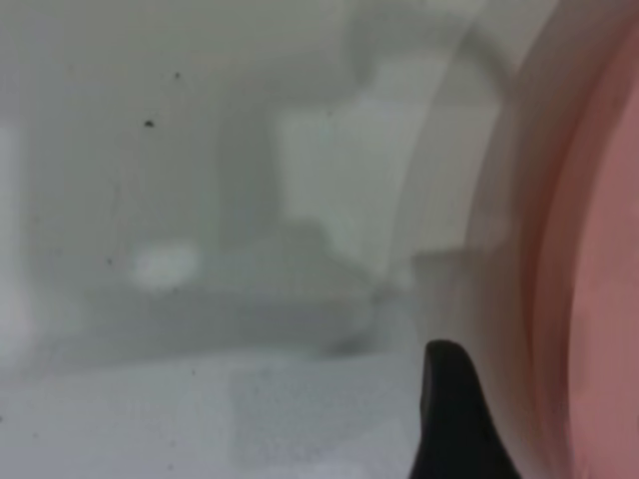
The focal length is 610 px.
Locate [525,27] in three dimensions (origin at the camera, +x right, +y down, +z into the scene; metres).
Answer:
(0.049, -0.054, 0.152)

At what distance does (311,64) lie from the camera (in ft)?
0.454

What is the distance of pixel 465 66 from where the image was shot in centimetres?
15.0

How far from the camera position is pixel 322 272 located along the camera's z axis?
0.146 metres

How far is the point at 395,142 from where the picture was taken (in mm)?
147

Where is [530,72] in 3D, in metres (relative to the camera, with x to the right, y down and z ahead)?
(0.051, -0.043, 0.154)

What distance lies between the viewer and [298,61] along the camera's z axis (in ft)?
0.450

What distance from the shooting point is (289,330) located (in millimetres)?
145

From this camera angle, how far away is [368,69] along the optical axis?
14.2 centimetres

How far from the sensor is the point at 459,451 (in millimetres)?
87

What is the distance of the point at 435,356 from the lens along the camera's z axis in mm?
118
